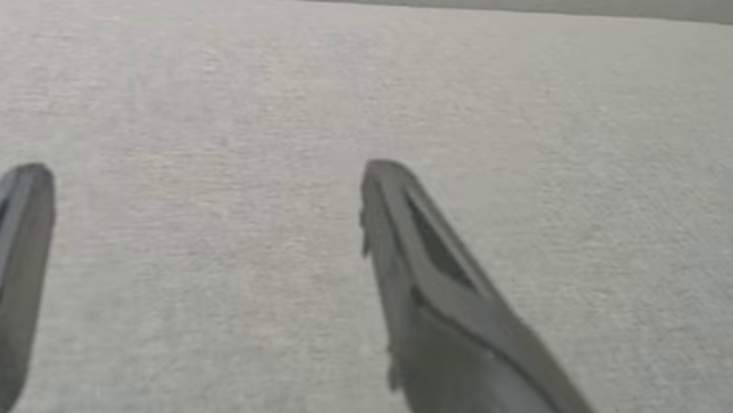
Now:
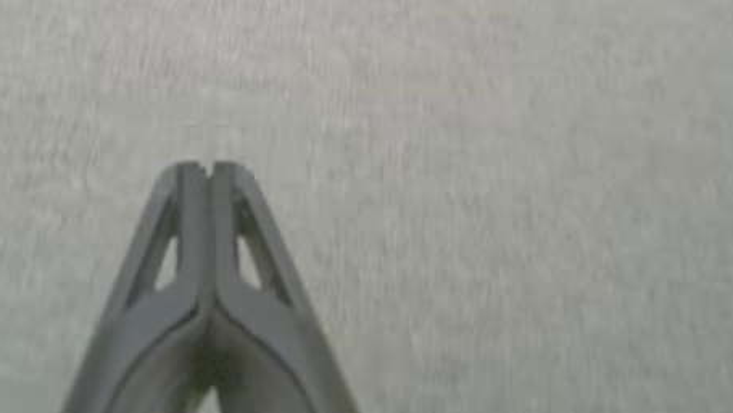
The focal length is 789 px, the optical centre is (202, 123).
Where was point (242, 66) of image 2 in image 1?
out of view
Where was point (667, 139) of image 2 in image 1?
out of view
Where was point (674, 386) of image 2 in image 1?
out of view
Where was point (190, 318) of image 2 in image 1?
on the gripper
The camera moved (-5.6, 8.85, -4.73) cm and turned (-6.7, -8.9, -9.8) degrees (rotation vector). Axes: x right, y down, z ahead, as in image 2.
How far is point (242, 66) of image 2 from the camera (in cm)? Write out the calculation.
In image 1: out of view, so can't triangulate
Depth by eye ≈ 22.1 cm
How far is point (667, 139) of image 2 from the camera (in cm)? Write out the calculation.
In image 1: out of view, so can't triangulate
Depth by eye ≈ 22.1 cm
